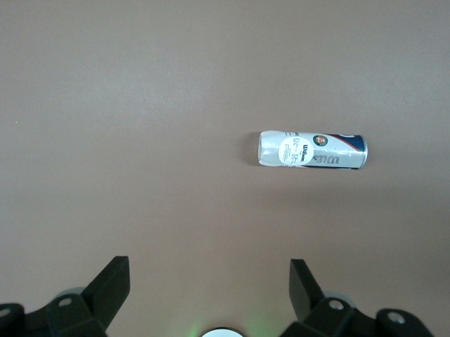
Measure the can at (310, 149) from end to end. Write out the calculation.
Real span ≈ 21.8 cm
Edges: (259, 147), (367, 152)
Apparent span = sqrt((367 - 259)^2 + (152 - 147)^2) = 108 px
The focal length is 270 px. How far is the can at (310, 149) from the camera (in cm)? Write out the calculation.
Distance = focal length * real span / apparent span = 270 * 21.8 / 108 = 54.5 cm
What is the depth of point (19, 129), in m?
0.620
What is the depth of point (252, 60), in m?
0.581
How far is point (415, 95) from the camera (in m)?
0.588
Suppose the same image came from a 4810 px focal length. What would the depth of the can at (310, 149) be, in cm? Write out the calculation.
Distance = focal length * real span / apparent span = 4810 * 21.8 / 108 = 970.9 cm
